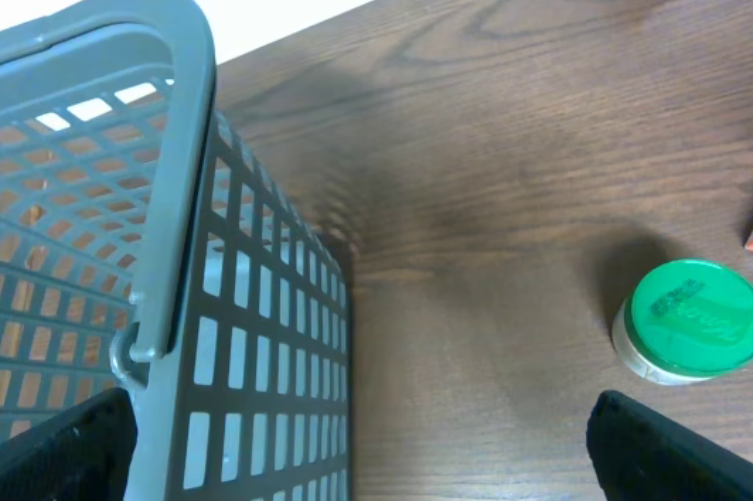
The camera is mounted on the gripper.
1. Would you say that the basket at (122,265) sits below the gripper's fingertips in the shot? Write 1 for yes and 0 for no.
0.
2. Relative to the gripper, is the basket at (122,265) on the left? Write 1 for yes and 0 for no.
1
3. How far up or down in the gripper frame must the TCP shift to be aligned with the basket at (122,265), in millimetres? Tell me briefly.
Shift 132 mm down.
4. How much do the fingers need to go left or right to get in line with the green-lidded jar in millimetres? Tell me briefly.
About 184 mm to the right, I think.
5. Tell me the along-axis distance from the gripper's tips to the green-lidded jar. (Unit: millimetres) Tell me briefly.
The green-lidded jar is 142 mm ahead.
